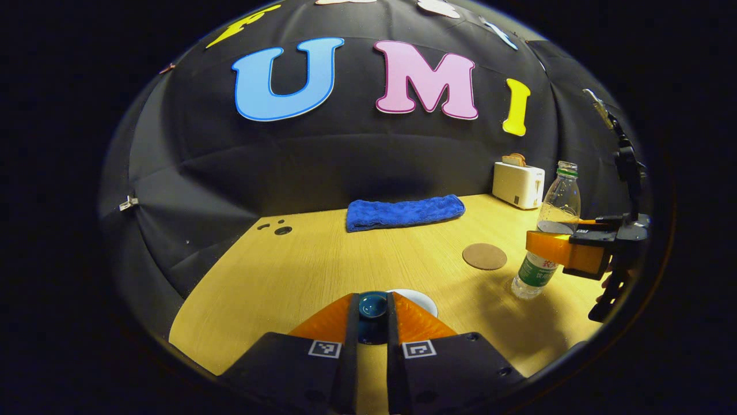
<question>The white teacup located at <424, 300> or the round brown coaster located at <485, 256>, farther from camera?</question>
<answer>round brown coaster</answer>
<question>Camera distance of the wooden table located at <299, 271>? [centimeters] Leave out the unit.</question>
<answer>31.4</answer>
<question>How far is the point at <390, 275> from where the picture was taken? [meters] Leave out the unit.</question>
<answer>0.290</answer>
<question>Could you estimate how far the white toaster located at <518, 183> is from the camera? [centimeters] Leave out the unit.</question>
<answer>47.0</answer>
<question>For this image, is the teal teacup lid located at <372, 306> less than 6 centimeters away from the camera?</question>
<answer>No</answer>
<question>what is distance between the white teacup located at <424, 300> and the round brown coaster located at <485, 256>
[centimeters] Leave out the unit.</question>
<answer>20.4</answer>
